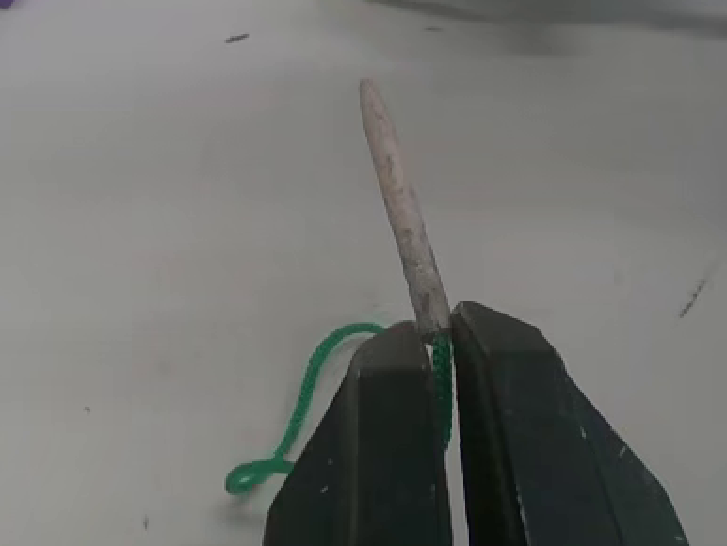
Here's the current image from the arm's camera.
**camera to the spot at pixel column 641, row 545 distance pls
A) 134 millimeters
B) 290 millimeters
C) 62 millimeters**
C

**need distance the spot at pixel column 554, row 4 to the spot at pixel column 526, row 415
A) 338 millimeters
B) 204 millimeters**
B

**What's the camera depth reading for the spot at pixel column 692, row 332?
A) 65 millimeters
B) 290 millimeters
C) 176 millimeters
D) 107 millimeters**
C

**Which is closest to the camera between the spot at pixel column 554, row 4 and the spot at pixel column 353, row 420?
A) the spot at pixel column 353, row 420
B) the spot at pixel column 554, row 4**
A

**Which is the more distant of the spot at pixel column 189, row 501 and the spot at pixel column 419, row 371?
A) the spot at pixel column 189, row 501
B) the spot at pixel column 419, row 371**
A

